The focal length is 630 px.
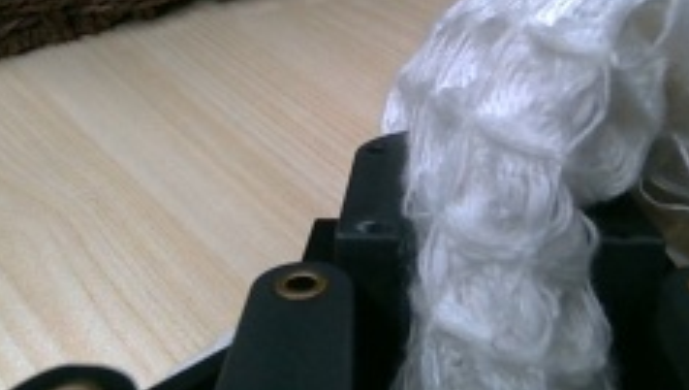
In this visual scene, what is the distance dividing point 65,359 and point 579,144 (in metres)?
0.13

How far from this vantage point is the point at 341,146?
18.1 centimetres

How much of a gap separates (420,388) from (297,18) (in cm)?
16.3

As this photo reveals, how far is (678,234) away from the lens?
88 millimetres

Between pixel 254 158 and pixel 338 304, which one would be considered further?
pixel 254 158

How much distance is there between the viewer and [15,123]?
201mm

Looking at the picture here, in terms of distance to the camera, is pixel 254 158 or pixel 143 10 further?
pixel 143 10

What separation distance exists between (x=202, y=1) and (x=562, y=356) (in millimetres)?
192

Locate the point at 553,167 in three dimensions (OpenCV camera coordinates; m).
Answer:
(0.024, -0.003, 0.069)

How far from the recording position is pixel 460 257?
7.2 centimetres

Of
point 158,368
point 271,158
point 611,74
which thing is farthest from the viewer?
point 271,158

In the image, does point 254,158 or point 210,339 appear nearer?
point 210,339

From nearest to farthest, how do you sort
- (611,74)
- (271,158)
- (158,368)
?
(611,74)
(158,368)
(271,158)

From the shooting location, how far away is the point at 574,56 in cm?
6.8

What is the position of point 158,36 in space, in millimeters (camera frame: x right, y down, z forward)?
(-62, -54, 216)

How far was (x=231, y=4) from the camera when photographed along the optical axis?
0.22m

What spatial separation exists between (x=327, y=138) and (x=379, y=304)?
0.11 meters

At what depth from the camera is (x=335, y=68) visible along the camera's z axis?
19.8 cm

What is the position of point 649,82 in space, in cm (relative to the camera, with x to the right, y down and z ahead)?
(3.6, -1.3, 7.1)

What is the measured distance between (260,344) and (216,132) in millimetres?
132

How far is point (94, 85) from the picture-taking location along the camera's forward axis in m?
0.21

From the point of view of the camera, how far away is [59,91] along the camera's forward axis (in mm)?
207

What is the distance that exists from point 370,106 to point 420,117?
0.11 m
